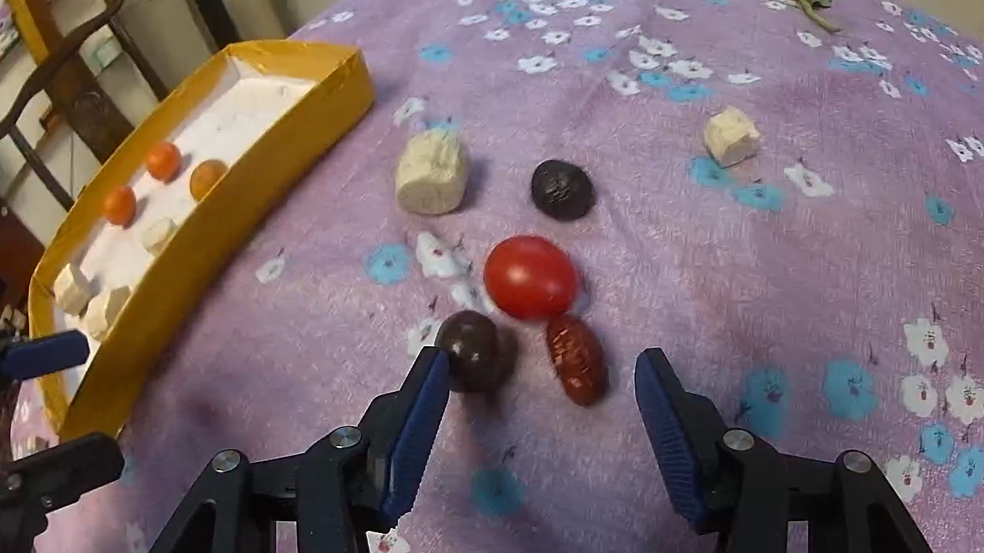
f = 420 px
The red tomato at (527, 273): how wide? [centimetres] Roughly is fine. about 3 centimetres
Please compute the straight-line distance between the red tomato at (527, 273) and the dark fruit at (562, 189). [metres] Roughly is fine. about 0.05 metres
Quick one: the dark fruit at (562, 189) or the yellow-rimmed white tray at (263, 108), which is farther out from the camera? the yellow-rimmed white tray
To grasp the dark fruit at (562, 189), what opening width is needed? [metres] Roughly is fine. about 0.03 metres
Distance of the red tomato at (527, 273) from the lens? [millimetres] about 135 millimetres
